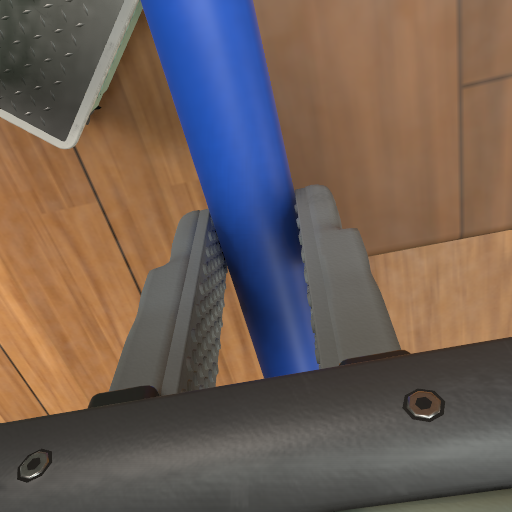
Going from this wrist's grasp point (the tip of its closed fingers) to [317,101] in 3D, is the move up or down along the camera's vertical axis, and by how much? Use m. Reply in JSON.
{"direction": "up", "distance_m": 0.079}

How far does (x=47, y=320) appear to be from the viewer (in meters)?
1.397

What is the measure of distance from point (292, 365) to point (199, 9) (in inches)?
4.29

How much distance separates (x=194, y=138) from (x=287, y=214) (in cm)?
3.3

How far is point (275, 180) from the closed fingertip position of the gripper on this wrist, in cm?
2.5

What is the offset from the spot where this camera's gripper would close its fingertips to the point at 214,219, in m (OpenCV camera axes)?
(-0.013, -0.001, -0.014)

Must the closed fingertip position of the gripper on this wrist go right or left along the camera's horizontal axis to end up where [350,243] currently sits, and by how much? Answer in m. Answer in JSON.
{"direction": "right", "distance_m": 0.021}

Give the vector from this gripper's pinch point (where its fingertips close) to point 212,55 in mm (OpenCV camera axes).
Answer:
(-11, -36, -42)

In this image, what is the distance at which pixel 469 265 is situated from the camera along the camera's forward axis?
4.205ft

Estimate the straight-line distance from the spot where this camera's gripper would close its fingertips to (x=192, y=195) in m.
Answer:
1.048

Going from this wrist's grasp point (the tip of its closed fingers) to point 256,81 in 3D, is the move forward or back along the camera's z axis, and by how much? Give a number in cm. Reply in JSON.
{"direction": "back", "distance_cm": 3.5}

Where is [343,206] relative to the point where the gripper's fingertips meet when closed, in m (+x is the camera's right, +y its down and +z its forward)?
(0.055, -0.022, 0.161)

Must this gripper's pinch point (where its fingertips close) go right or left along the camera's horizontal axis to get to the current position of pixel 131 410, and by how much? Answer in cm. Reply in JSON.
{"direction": "left", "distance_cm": 1.9}

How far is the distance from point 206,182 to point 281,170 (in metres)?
0.021

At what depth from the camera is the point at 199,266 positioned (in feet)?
0.399

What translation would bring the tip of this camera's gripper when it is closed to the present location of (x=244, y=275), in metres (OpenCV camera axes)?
(-0.005, 0.015, -0.008)

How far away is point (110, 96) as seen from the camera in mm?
1054

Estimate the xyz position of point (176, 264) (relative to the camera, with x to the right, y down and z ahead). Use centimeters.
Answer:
(-2.0, 0.2, 12.3)

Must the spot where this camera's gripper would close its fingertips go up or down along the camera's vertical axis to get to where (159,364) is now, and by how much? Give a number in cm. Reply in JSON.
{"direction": "down", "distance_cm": 3.0}

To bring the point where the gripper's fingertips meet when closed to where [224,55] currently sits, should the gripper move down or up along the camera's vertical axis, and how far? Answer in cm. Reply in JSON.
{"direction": "up", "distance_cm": 3.6}
